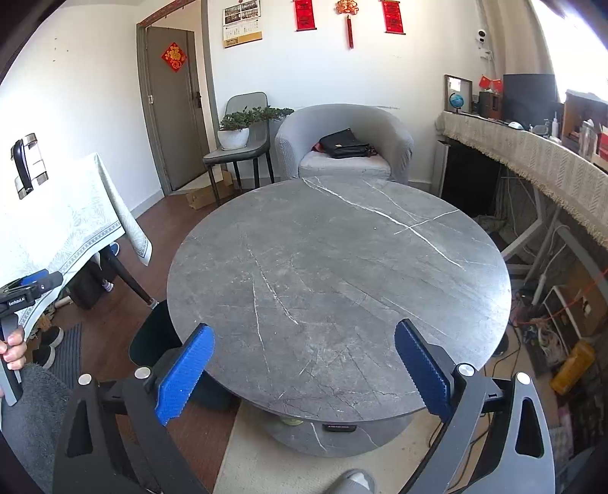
- Looking at this photo, what's the depth of the round grey marble table seen at (x=334, y=258)? I need it in m. No need to be exact. Return JSON.
- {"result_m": 0.27}
- Camera-to-pixel (x=280, y=224) range? I need it in m. No need to be exact. Return JSON.
- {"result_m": 0.35}
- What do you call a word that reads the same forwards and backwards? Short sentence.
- A word like that is called a palindrome.
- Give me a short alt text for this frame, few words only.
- Open gripper facing a round table indoors
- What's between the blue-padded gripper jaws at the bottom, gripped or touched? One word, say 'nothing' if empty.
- Nothing
- Tell me how far into the scene the spot seen at (x=151, y=334) sits, measured from the camera. I need it in m. No need to be exact. Return JSON.
- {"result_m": 0.52}
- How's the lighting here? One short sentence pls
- The room is brightly lit, with the window at the upper right blown out to white.
